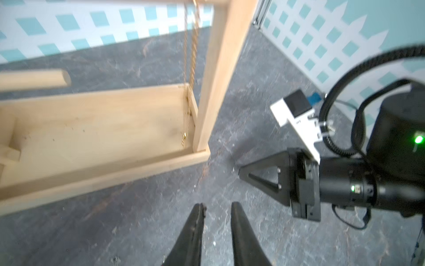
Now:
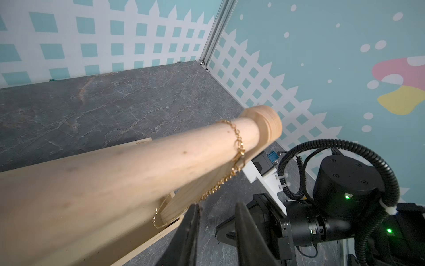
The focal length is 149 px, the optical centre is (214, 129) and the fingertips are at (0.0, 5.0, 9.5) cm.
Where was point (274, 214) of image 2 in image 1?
[302, 163]
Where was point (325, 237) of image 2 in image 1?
[376, 201]
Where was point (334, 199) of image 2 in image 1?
[397, 146]
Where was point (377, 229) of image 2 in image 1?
out of view
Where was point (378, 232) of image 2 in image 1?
out of view
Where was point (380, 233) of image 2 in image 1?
out of view
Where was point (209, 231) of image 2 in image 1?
[235, 174]
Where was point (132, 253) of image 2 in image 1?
[166, 166]
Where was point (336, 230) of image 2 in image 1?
[396, 198]
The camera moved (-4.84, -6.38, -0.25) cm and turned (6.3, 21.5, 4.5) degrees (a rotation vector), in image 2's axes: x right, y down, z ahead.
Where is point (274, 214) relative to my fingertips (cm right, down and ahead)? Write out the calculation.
Match in image 1: (302, 163)
Lens distortion: small
Without the rotation = (302, 163) rotated by (-6.3, -21.5, -4.5) degrees = (242, 171)
Shift in y = 171 - 214 = -43 px
Pixels from centre = 171 - 129 = 42 px
Depth = (focal length * move down - pixels from centre * move ahead) / shift = (149 * (-6.38) - 42 * (-0.25)) / (-43) = (-950.62 - (-10.5)) / (-43) = -940.12 / (-43) = 21.9 cm
Right of the camera ~ 8.9 cm
Down from the camera ~ 11.9 cm
From the fingertips = (right, down, depth) - fingertips = (8.9, 11.9, 21.9) - (0.0, 5.0, 9.5) = (8.9, 6.9, 12.4) cm
Between the fingers? no
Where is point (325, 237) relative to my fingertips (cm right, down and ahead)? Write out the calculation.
Match in image 1: (376, 201)
Lens distortion: small
Without the rotation = (376, 201) rotated by (-6.3, -21.5, -4.5) degrees = (295, 192)
Shift in y = 192 - 237 = -45 px
Pixels from centre = 192 - 129 = 63 px
Depth = (focal length * move down - pixels from centre * move ahead) / shift = (149 * (-6.38) - 63 * (-0.25)) / (-45) = (-950.62 - (-15.75)) / (-45) = -934.87 / (-45) = 20.8 cm
Right of the camera ~ 15.6 cm
Down from the camera ~ 14.2 cm
From the fingertips = (right, down, depth) - fingertips = (15.6, 14.2, 20.8) - (0.0, 5.0, 9.5) = (15.6, 9.2, 11.3) cm
Between the fingers? no
